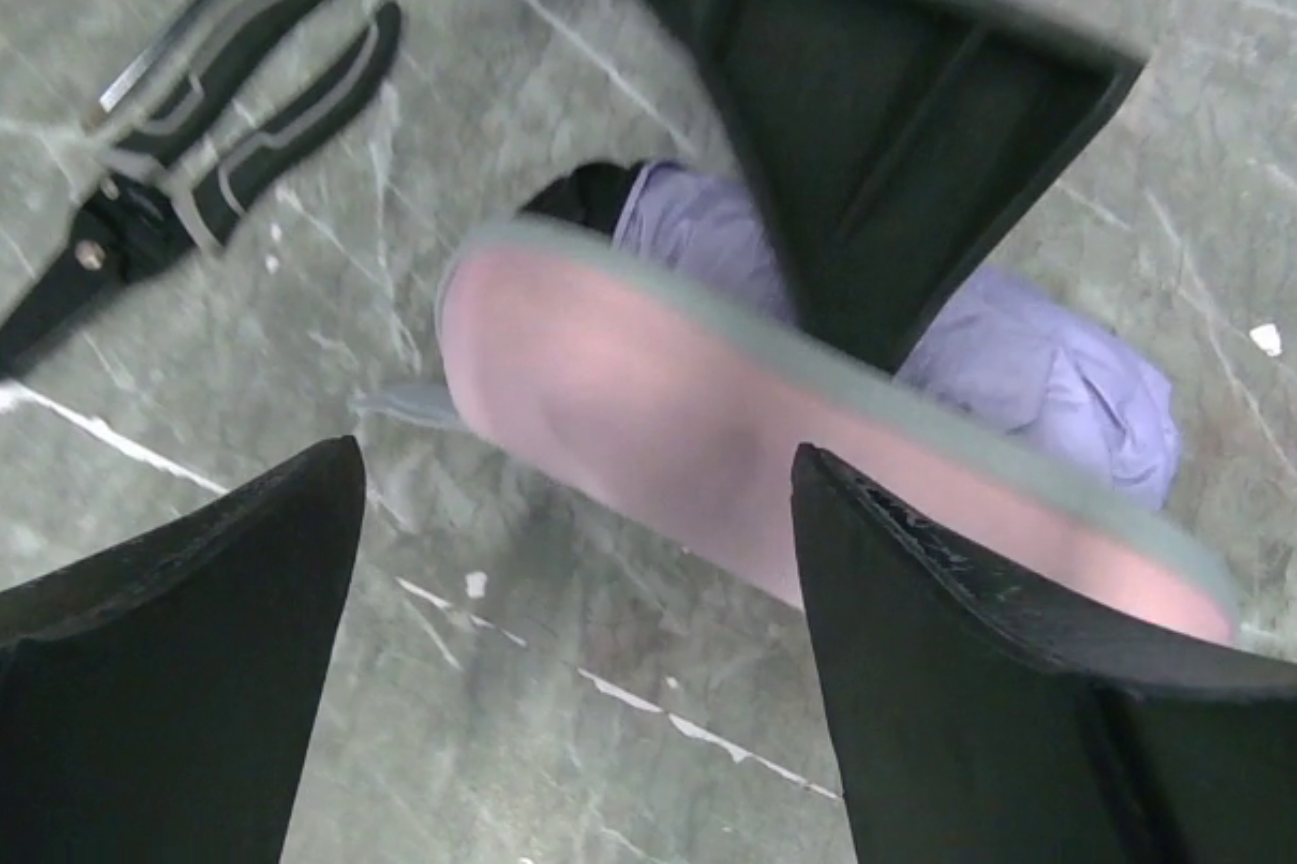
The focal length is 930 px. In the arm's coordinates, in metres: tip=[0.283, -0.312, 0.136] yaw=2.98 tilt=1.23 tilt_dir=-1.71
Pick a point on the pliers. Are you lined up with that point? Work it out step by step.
Pliers: pixel (138, 232)
Going straight down, the gripper lands at: (615, 561)
Gap right in the picture ~ -0.153 m
Gap up in the picture ~ 0.101 m
Picture right, in the arm's axes = (cos(yaw), sin(yaw)) = (cos(2.98), sin(2.98)) = (-0.987, 0.161)
Picture up, in the arm's axes = (-sin(yaw), cos(yaw)) = (-0.161, -0.987)
Move = gap right * picture right + gap up * picture up = -0.153 * (-0.987, 0.161) + 0.101 * (-0.161, -0.987) = (0.135, -0.124) m
Target = tip + move = (0.283, -0.312) + (0.135, -0.124) = (0.418, -0.436) m
Distance to move = sqrt(0.135**2 + (-0.124)**2) = 0.183 m
Lined up (within 0.02 m)? 0.183 >= 0.02, so no
